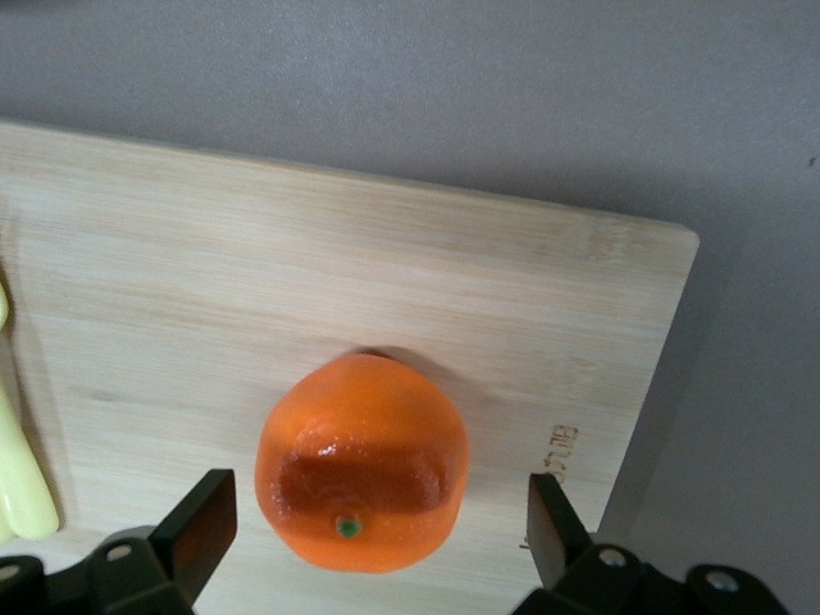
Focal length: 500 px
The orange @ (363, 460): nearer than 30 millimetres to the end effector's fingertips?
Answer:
yes
